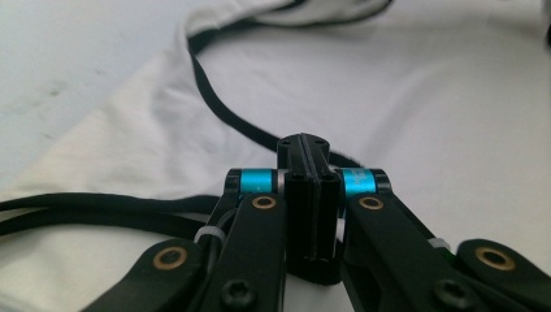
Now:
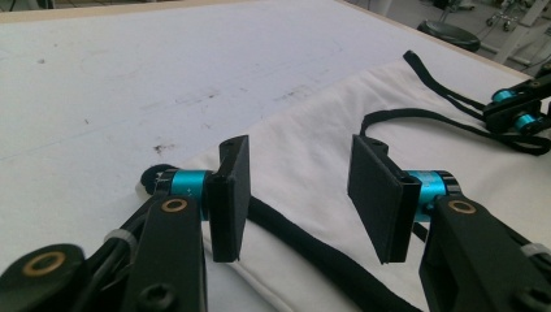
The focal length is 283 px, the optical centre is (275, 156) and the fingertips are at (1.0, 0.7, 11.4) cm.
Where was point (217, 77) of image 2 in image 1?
[65, 64]
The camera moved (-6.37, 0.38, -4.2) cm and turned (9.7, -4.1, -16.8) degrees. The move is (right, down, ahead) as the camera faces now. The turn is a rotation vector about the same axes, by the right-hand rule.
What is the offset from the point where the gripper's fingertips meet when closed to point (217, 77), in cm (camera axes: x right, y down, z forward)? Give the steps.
In image 1: (65, 64)
Lens distortion: small
Without the rotation = (65, 64) rotated by (-9.7, 4.1, 16.8) degrees = (130, 69)
Parallax in x = 130 - 217 = -87 px
Pixels from centre = 130 - 275 = -145 px
Depth = (focal length * move right - pixels from centre * move ahead) / parallax = (283 * (-6.37) - (-145) * (-4.2)) / (-87) = (-1802.71 - 609) / (-87) = -2411.71 / (-87) = 27.7 cm
Right of the camera = (x - centre x) * depth / focal length = (217 - 275) * 27.7 / 283 = -5.7 cm
Down from the camera = (y - centre y) * depth / focal length = (77 - 156) * 27.7 / 283 = -7.7 cm
Offset = (right, down, depth) - fingertips = (-5.7, -7.7, 27.7) - (1.0, 0.7, 11.4) = (-6.7, -8.4, 16.3) cm
Between the fingers? no
